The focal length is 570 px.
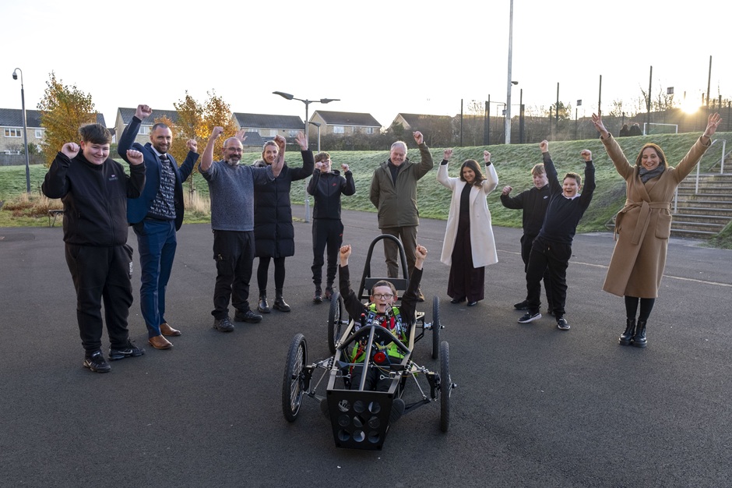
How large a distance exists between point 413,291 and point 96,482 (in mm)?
2701

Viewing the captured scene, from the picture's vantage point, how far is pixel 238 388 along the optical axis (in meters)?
4.75

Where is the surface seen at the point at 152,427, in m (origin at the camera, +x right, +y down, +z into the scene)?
(-1.50, 1.29, 4.00)

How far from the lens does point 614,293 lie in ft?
19.5

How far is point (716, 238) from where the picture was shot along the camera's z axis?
14539 millimetres

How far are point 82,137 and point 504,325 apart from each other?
484 cm

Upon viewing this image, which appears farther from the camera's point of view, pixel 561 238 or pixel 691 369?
pixel 561 238

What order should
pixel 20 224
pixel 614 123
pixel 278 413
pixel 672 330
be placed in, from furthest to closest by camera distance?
pixel 614 123
pixel 20 224
pixel 672 330
pixel 278 413

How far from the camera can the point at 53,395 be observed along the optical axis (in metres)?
4.55

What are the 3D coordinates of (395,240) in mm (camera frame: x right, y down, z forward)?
(309, -37, 6027)

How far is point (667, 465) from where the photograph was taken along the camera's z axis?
3.47 meters

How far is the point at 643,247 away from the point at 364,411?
3.89 meters

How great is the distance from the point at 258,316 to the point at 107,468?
3487 millimetres

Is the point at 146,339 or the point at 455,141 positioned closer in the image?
the point at 146,339

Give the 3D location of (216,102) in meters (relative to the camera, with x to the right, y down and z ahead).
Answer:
(-8.08, -7.62, 30.72)

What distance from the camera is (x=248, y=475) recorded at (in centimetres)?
336

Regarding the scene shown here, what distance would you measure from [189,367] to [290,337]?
127 cm

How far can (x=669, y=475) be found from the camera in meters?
3.36

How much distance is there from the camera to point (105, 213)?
5004mm

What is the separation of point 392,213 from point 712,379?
4.25 metres

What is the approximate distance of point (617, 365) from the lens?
17.6 ft

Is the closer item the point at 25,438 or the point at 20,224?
the point at 25,438

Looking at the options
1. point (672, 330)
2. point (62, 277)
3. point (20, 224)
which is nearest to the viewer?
point (672, 330)
